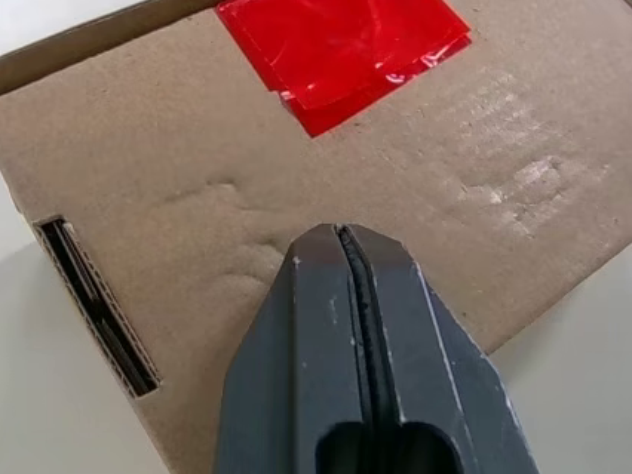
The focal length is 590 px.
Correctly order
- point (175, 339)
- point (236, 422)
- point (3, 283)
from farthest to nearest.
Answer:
point (3, 283) > point (175, 339) > point (236, 422)

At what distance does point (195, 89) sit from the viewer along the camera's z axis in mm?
110

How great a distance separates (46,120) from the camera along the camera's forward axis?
0.341ft

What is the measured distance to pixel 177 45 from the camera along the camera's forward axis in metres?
0.11

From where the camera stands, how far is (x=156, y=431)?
0.09 m

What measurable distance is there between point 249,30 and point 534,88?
62 mm

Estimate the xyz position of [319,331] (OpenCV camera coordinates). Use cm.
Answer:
(0.0, 1.1, 6.9)

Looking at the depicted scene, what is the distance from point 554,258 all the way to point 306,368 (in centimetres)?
6.5

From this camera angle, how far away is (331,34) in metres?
0.12

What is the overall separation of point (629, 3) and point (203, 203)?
11.3cm

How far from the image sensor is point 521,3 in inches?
5.24

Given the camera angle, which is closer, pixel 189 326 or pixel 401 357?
pixel 401 357

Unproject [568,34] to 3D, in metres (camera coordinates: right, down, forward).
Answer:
(0.057, -0.046, 0.131)

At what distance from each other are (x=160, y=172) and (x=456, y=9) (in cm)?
7.6

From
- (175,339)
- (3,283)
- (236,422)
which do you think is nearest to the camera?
(236,422)

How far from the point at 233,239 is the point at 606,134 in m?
0.08

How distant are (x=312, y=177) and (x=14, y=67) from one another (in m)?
0.06

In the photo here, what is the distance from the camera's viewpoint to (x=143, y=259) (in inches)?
3.80

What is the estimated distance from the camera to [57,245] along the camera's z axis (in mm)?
97

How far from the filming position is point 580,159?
0.390 feet

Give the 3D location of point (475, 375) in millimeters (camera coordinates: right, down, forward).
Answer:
(17, 15, 65)

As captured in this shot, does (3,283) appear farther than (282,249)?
Yes

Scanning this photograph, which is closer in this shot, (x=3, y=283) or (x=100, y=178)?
(x=100, y=178)
